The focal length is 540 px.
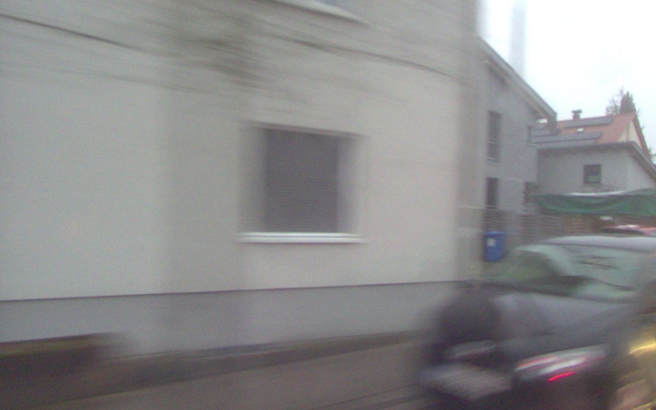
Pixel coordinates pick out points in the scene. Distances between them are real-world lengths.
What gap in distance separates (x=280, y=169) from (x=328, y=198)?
71 centimetres

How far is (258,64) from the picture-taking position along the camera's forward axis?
96.9 inches

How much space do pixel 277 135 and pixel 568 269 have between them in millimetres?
3676

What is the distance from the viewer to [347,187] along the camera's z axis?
279 inches

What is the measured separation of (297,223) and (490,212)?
15.2 meters

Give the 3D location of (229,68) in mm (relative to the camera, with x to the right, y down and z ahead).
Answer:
(-446, -601, 2550)

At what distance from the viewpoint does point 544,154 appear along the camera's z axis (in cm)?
2876

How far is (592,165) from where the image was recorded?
26.7 m

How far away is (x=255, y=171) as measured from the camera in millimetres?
6549

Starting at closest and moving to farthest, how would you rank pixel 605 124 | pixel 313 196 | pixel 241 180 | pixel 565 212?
1. pixel 241 180
2. pixel 313 196
3. pixel 565 212
4. pixel 605 124

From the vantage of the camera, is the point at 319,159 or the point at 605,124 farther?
the point at 605,124

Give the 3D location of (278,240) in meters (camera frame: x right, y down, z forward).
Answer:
(-0.58, 0.41, 6.50)

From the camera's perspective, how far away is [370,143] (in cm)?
709

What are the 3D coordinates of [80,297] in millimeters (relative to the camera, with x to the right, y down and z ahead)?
(-2454, 893, 5562)

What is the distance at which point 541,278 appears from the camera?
5.55m

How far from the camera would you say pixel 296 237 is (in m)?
6.59

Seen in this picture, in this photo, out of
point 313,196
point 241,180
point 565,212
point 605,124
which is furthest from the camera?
point 605,124

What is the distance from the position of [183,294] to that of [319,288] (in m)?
1.64

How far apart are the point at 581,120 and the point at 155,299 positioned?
42349mm

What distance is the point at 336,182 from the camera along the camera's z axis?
23.0 feet

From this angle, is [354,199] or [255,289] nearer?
[255,289]

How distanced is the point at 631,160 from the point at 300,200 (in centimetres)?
2383
